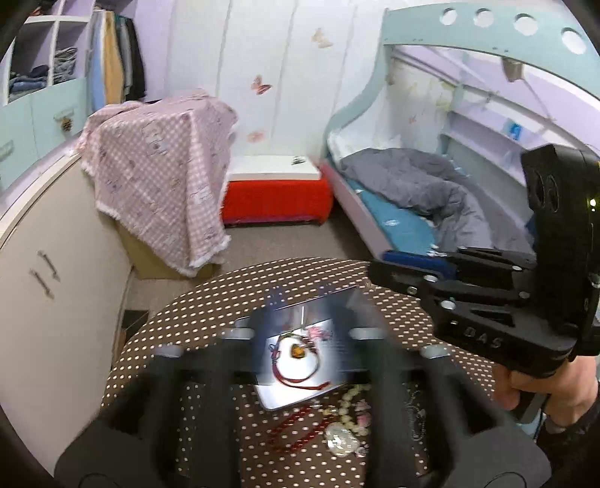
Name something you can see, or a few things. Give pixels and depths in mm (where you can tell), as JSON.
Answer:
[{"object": "pale jade pendant", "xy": [339, 439]}, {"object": "amber pendant", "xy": [298, 351], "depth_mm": 239}, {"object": "grey duvet", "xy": [431, 195], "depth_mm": 1027}, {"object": "brown dotted cloth", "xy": [188, 330], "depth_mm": 241}, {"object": "pink checked cloth", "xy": [161, 176], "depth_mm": 728}, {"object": "pale bead bracelet", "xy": [353, 394]}]

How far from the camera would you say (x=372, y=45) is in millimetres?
1164

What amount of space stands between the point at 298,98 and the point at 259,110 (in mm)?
265

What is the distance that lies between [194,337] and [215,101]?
1.16 metres

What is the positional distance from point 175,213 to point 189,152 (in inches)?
9.99

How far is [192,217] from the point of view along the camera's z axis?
2.582 ft

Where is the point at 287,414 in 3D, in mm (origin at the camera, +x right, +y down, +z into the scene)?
(-14, 188, 185)

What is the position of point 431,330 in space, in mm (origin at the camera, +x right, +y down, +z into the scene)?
(193, 146, 282)

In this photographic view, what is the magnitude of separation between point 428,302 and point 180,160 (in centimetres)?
83.7

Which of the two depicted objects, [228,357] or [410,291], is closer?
[228,357]

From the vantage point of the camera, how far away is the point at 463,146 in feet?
5.09

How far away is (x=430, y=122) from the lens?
1624 millimetres

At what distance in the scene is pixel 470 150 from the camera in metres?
1.47

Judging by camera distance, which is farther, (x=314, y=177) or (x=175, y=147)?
(x=314, y=177)

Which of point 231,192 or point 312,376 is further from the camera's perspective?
point 231,192

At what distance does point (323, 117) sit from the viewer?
1470 mm

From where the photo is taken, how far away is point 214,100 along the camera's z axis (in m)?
1.02

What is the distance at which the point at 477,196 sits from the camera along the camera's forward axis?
3.509 ft
